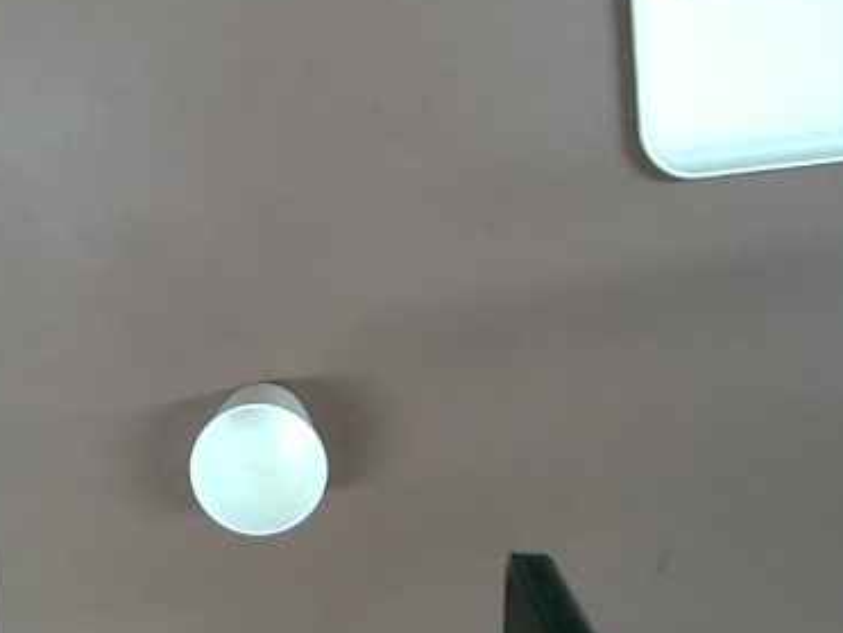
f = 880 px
(1) Give the along-axis distance from the fingertip plane to the white cup.
[A] 65.9 cm
[B] 45.9 cm
[C] 22.3 cm
[D] 32.0 cm
Solution: D
